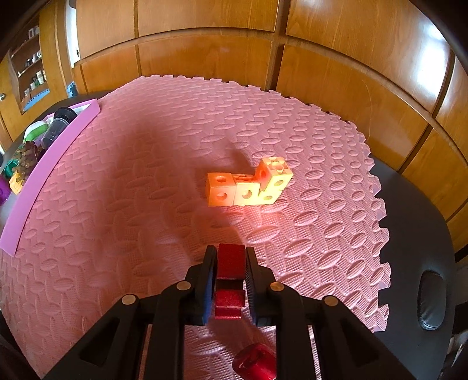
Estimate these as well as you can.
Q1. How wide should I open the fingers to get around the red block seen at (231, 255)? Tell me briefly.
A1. Roughly 16 mm.

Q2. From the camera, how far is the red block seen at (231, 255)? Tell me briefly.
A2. It's about 101 mm away.

